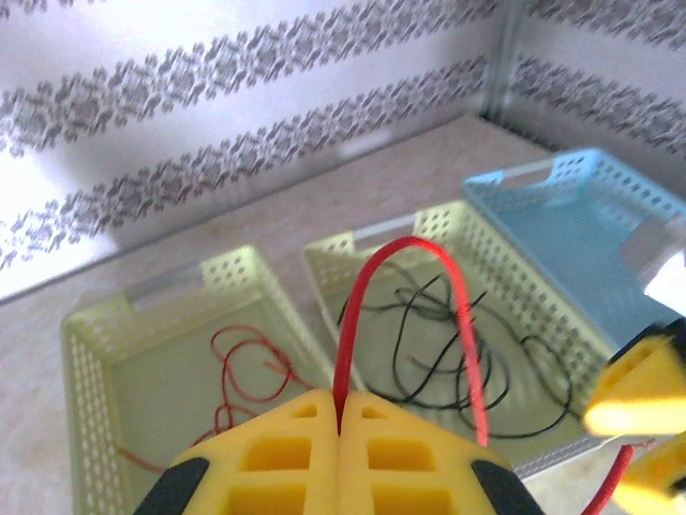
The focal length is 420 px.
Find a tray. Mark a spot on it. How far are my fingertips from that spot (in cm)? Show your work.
Where the fingertips would meet: at (339, 415), depth: about 9.4 cm
Tray: at (142, 369), depth: about 46.1 cm
Ahead = object depth - fingertip depth = 46.1 - 9.4 = 36.7 cm
Right of the fingertips: about -21.4 cm
Down from the fingertips: about 8.5 cm
Distance = sqrt(ahead^2 + right^2 + down^2) = sqrt(36.7^2 + (-21.4)^2 + 8.5^2) = 43.3 cm
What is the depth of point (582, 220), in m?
0.583
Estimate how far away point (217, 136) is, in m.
0.602
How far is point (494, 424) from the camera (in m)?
0.390
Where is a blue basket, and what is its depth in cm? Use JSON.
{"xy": [568, 208], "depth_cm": 60.2}
